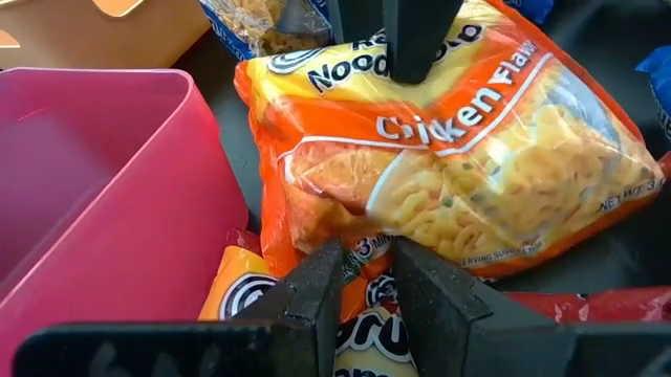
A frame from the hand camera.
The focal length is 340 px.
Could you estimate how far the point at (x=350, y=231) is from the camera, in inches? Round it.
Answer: 4 inches.
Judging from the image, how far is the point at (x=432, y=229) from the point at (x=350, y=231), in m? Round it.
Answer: 0.02 metres.
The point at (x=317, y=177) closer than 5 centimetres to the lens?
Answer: No.
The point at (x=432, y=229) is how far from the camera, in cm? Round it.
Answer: 9 centimetres.
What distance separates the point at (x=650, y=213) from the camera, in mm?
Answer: 111 millimetres.
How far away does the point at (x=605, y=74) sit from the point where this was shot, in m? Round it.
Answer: 0.15 metres.
